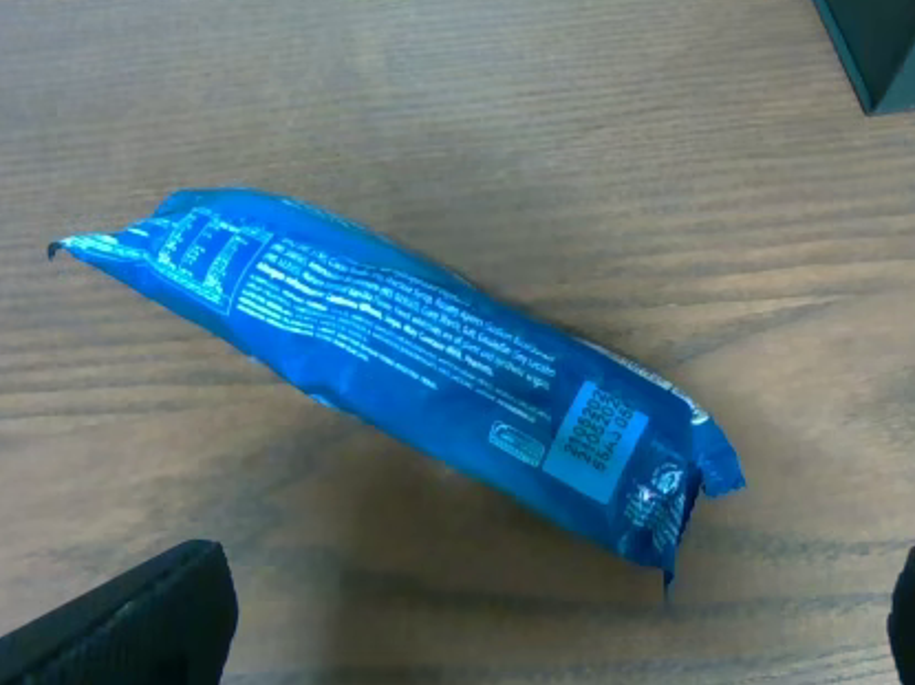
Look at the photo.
### How far in front of the tool tip does the blue packet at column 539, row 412 sit along the approach axis, ignoring sideways offset? Measure in millimetres.
Looks like 70mm.

### In the left-right direction, how far is the blue packet from the fingers? Measure in millimetres.
3mm left, approximately.

